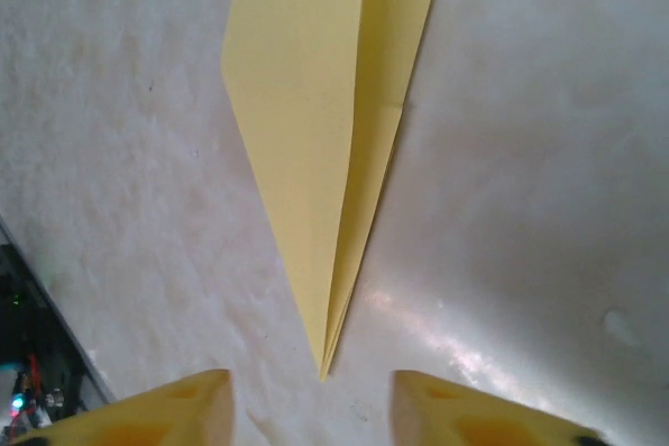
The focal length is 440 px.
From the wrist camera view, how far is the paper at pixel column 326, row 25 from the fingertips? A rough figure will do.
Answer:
About 12 centimeters.
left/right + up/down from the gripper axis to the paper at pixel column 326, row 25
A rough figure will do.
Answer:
1 centimeter right; 7 centimeters up.
